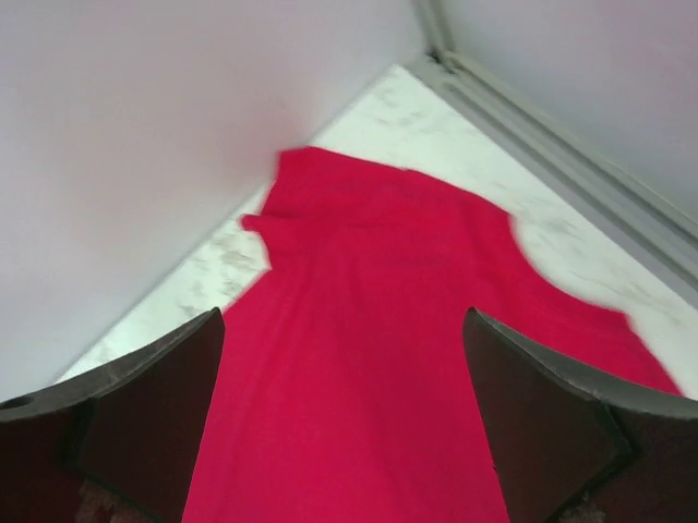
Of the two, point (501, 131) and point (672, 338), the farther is point (501, 131).
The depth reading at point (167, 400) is 104 millimetres.
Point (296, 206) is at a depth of 570 millimetres.
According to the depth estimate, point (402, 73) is 566 millimetres from the camera.
